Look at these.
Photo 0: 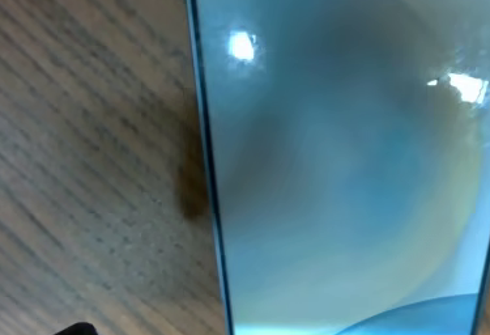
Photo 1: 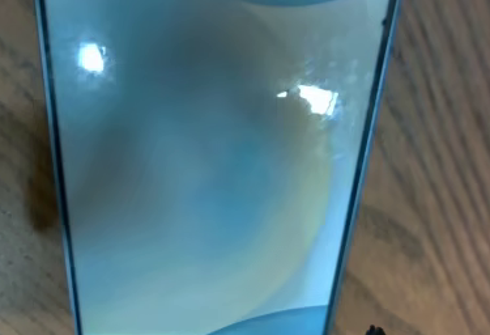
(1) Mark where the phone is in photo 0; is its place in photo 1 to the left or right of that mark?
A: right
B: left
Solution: B
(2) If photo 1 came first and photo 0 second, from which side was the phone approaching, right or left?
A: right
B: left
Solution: B
